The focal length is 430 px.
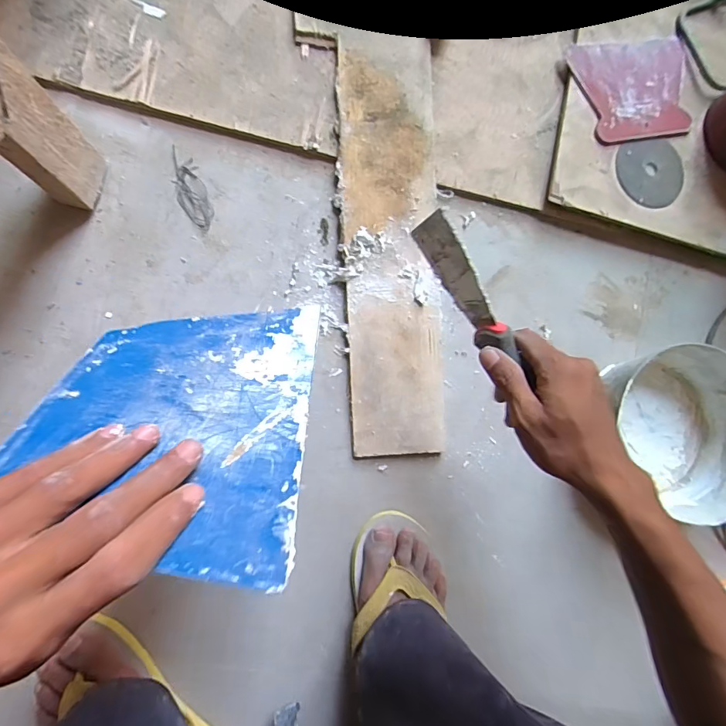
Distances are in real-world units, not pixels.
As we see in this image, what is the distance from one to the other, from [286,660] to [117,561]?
391mm

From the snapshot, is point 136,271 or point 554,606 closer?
point 136,271

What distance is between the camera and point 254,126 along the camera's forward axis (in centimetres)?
46.7

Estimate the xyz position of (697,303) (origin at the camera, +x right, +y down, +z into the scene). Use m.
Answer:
(0.424, -0.075, 0.552)

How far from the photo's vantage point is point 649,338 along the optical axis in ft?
1.784

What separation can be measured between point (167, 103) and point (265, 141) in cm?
10.4

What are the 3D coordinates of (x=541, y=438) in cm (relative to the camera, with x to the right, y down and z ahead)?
(11.9, 5.1, 29.2)

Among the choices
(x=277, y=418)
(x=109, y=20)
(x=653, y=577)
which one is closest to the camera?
(x=277, y=418)

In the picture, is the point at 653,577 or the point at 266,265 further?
the point at 266,265

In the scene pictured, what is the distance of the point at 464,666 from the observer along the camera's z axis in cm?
27.3

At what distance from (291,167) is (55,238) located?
25.2 centimetres

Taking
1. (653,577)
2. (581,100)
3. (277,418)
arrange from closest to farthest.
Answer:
(277,418) < (653,577) < (581,100)

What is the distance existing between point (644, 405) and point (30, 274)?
27.62 inches

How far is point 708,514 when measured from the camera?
47.2 cm

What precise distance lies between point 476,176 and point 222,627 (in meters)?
0.571

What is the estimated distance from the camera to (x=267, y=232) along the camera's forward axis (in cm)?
47.1

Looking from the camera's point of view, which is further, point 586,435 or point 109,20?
point 109,20

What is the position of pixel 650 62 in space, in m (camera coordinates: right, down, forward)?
(0.355, -0.371, 0.537)

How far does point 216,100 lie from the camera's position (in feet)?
1.513

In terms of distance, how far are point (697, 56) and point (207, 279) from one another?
0.674 meters

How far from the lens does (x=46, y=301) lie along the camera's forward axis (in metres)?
0.434

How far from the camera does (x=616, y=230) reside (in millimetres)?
532

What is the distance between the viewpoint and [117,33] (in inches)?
17.61
